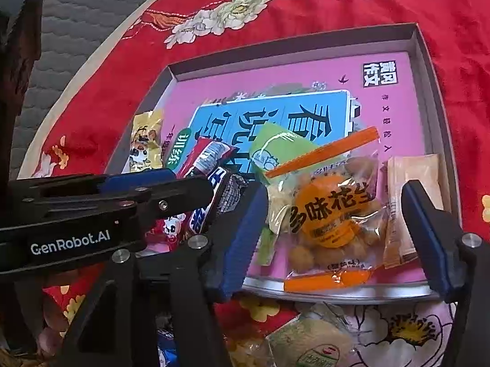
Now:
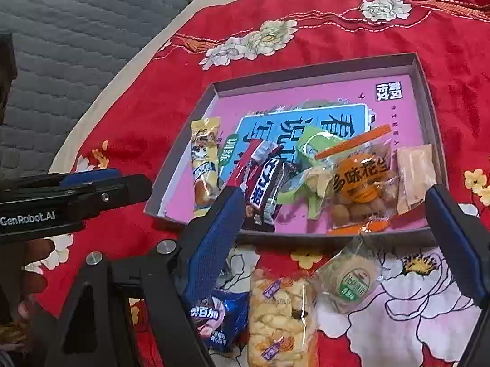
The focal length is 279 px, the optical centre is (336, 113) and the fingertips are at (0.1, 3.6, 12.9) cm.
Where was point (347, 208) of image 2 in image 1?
[310, 251]
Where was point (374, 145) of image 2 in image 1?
[353, 158]
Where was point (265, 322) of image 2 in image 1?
out of view
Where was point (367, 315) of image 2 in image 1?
out of view
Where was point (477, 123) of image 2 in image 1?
out of view
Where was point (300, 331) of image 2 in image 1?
out of view
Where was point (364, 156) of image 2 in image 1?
[335, 178]
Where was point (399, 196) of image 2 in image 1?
[386, 239]
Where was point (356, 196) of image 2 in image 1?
[322, 239]
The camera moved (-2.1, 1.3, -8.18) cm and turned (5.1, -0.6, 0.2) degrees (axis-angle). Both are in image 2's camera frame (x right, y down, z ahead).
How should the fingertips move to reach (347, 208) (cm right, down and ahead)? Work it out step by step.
Same point in image 1: (310, 251)
Lens distortion: too large to triangulate
Depth: about 21.5 cm
Right of the camera: about 0.8 cm
Down from the camera: about 7.6 cm
Offset = (right, down, depth) - fingertips = (0.8, 7.6, 21.5) - (0.1, 3.6, 12.9) = (0.7, 4.0, 8.6) cm
Between the fingers? no
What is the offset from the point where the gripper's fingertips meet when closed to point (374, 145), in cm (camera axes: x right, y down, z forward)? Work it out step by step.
Same point in image 1: (353, 158)
Lens distortion: small
Corrected for the turn = (353, 158) rotated by (-5.1, 0.6, -0.2) degrees = (356, 184)
Parallax in y = 184 - 145 = 39 px
Pixels from centre = 184 - 113 = 71 px
Depth = (focal length * move down - pixels from centre * move ahead) / parallax = (279 * 1.3 - 71 * (-8.18)) / 39 = (362.7 - (-580.78)) / 39 = 943.48 / 39 = 24.2 cm
Right of the camera = (x - centre x) * depth / focal length = (374 - 336) * 24.2 / 279 = 3.3 cm
Down from the camera = (y - centre y) * depth / focal length = (145 - 113) * 24.2 / 279 = 2.8 cm
Offset = (right, down, depth) - fingertips = (3.3, 2.8, 24.2) - (0.1, 3.6, 12.9) = (3.2, -0.8, 11.3) cm
Between the fingers? no
